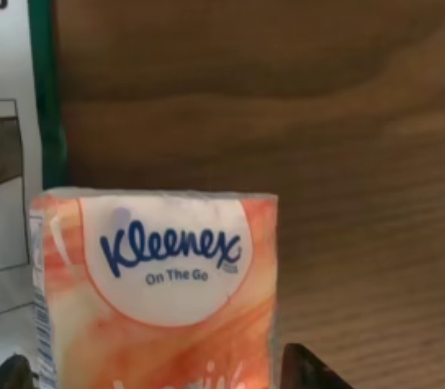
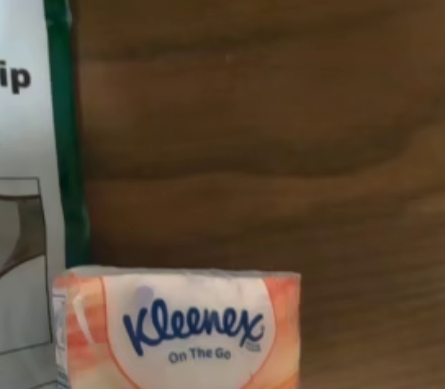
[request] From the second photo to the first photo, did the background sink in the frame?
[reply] no
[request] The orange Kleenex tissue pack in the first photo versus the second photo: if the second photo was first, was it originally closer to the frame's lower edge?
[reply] yes
